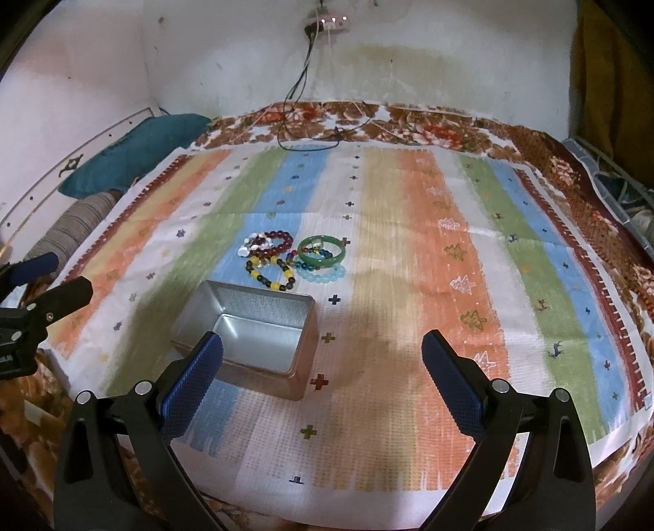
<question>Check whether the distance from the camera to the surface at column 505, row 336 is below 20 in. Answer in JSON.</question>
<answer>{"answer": true}</answer>
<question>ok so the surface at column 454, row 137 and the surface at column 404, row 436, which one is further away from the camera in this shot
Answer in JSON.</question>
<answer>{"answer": "surface at column 454, row 137"}</answer>
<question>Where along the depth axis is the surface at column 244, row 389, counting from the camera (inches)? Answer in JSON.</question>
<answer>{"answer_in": 9.6}</answer>
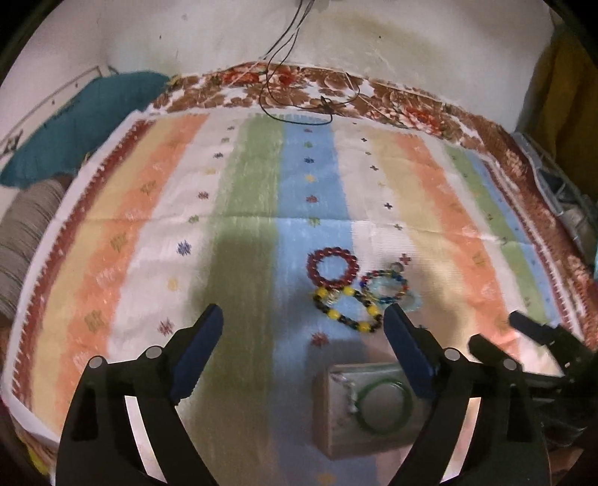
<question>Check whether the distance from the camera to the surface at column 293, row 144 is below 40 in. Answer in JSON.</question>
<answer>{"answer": true}</answer>
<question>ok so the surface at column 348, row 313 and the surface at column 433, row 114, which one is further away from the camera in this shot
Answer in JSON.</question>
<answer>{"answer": "surface at column 433, row 114"}</answer>
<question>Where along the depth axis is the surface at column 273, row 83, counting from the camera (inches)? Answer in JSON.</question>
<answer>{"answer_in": 26.4}</answer>
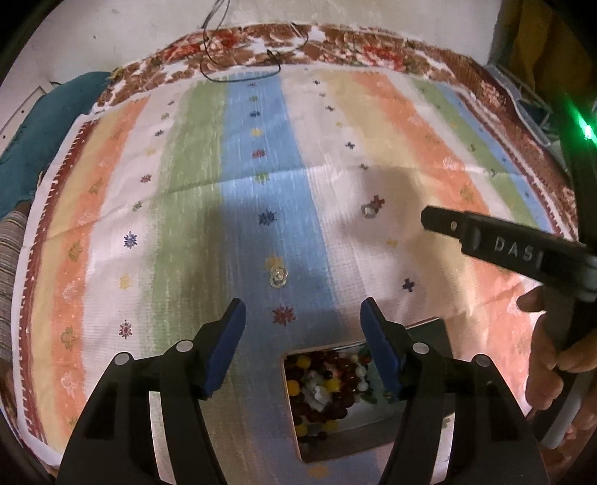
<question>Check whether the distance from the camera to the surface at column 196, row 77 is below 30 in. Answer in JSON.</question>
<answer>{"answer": true}</answer>
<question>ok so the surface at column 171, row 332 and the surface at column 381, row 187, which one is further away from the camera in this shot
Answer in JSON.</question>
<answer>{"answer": "surface at column 381, row 187"}</answer>
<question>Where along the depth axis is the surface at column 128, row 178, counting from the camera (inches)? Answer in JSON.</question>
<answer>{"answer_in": 11.4}</answer>
